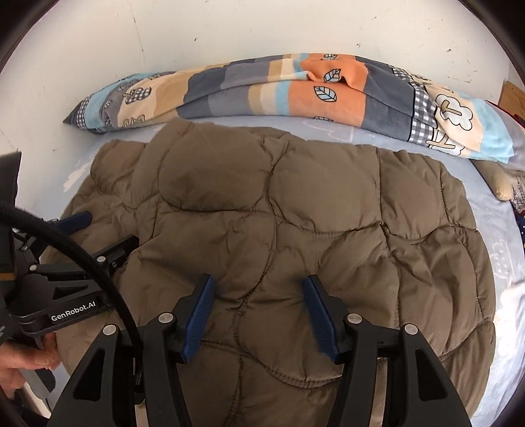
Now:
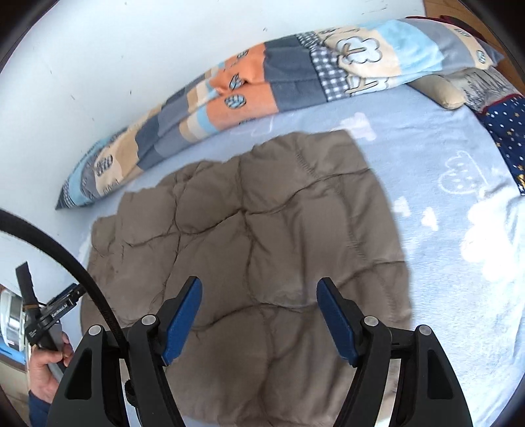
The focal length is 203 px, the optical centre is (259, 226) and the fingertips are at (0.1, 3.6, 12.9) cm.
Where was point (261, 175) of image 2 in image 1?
[411, 191]
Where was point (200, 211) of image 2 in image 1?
[325, 200]
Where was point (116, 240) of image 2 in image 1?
[134, 179]
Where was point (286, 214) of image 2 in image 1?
[430, 251]
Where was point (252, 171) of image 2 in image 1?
[404, 181]
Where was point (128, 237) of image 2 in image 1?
[169, 192]
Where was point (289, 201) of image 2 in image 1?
[428, 236]
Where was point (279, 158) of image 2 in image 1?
[430, 184]
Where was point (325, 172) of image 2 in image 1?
[454, 219]
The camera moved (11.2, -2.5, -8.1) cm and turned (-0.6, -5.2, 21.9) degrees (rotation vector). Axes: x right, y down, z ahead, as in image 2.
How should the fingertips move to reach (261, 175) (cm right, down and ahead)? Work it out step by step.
Match in image 1: (411, 191)
Lens distortion: too large to triangulate
Estimated depth ~ 19.9 cm
Right of the camera ~ 0.3 cm
Down from the camera ~ -5.2 cm
From the fingertips = (right, down, depth) - fingertips = (0.3, -5.2, 19.9) - (0.1, 3.6, 12.9) = (0.2, -8.8, 7.0) cm
Between the fingers? no
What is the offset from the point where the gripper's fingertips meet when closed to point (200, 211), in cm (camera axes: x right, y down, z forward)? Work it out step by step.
Match in image 1: (325, 200)
Lens distortion: small
Corrected for the turn = (325, 200) rotated by (0.6, 5.2, -21.9) degrees = (330, 170)
Disparity in x = 330 - 200 = 130 px
Pixels from centre = 330 - 259 = 71 px
Depth = (focal length * move right - pixels from centre * move ahead) / disparity = (203 * 11.2 - 71 * (-8.1)) / 130 = (2273.6 - (-575.1)) / 130 = 2848.7 / 130 = 21.9 cm
Right of the camera = (x - centre x) * depth / focal length = (200 - 259) * 21.9 / 203 = -6.4 cm
Down from the camera = (y - centre y) * depth / focal length = (211 - 226) * 21.9 / 203 = -1.6 cm
From the fingertips = (right, down, depth) - fingertips = (-6.4, -1.6, 21.9) - (0.1, 3.6, 12.9) = (-6.5, -5.2, 9.0) cm
Between the fingers? no
